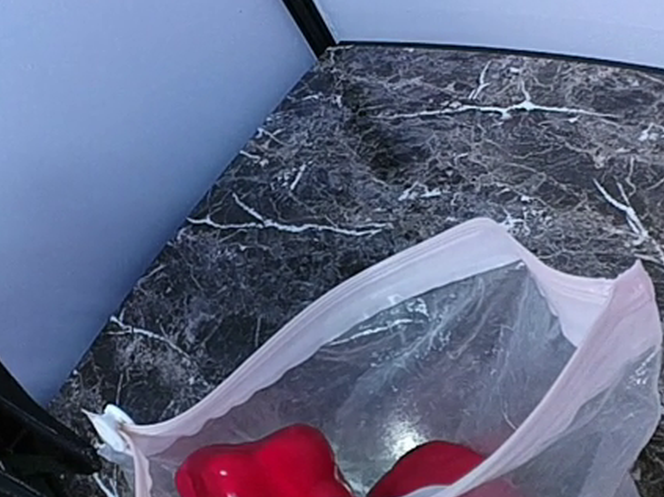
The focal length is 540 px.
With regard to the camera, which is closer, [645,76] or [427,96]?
[645,76]

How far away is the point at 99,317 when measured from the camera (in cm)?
66.6

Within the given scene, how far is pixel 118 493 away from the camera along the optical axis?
468mm

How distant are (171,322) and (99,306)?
15.2cm

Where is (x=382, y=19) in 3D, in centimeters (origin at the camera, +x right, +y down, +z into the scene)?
(7.4, -32.7, 72.0)

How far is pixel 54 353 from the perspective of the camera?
2.045ft

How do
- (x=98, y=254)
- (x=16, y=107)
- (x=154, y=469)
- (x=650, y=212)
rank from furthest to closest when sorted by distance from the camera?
(x=98, y=254) > (x=16, y=107) > (x=650, y=212) > (x=154, y=469)

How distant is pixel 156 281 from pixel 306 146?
0.249 m

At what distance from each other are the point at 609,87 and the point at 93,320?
2.247ft

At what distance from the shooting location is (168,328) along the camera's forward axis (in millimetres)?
574

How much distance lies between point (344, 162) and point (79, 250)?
13.62 inches

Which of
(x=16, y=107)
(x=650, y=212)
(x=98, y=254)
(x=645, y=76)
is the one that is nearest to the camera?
(x=650, y=212)

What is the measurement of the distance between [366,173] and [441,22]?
253 millimetres

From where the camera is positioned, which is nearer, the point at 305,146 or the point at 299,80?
the point at 305,146

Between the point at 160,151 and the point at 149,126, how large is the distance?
0.038 meters

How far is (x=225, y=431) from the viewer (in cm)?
18.1

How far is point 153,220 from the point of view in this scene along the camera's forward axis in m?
0.696

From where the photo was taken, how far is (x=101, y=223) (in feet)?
2.092

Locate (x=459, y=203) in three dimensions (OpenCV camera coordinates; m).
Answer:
(0.122, -0.043, 0.504)

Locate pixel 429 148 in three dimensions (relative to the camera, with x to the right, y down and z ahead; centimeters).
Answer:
(10.5, -10.8, 56.5)

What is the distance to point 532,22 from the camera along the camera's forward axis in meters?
0.571

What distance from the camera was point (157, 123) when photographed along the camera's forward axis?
2.186ft

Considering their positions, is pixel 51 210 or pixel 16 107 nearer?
pixel 16 107
